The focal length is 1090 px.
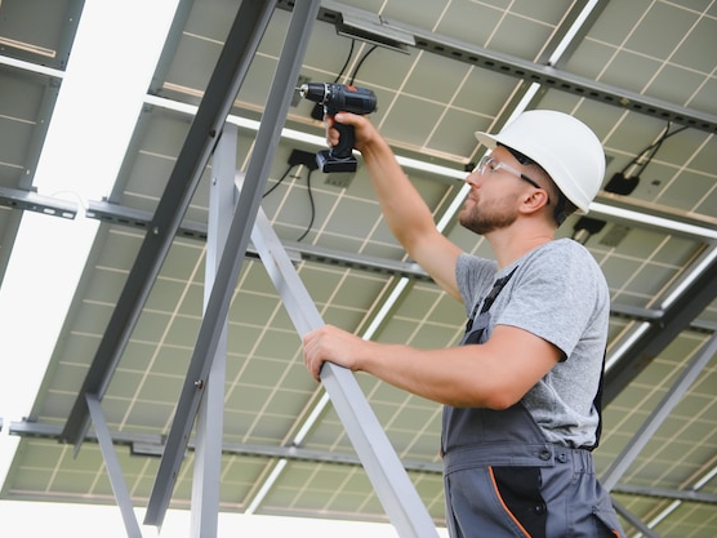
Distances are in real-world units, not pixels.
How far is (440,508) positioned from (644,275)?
3234 millimetres

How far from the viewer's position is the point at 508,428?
3.07 metres

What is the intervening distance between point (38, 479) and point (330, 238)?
320 cm

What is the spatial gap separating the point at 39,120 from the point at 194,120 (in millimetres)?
931

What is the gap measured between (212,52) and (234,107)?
47cm

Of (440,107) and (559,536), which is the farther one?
(440,107)

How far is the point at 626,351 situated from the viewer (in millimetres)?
8987

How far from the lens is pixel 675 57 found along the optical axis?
7229mm

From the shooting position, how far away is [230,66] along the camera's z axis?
20.7 feet

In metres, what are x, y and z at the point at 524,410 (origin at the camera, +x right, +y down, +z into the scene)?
(0.47, 0.40, 3.07)

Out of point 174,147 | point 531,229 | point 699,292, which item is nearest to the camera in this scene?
point 531,229

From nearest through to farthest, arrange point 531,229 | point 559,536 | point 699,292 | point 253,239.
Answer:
point 559,536 → point 531,229 → point 253,239 → point 699,292

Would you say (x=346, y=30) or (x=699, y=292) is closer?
(x=346, y=30)

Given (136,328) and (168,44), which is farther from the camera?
(136,328)

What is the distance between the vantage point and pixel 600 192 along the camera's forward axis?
7.87 meters

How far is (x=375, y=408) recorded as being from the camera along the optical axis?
8900mm

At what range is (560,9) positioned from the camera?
22.3 feet

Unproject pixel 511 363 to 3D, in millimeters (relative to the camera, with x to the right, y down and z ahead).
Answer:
(399, 246, 2843)

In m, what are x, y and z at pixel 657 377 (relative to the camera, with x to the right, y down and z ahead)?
(2.54, 0.92, 9.29)

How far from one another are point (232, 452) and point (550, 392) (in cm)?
604

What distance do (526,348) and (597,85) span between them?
15.1ft

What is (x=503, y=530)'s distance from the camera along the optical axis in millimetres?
3033

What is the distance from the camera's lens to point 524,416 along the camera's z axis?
10.1 ft
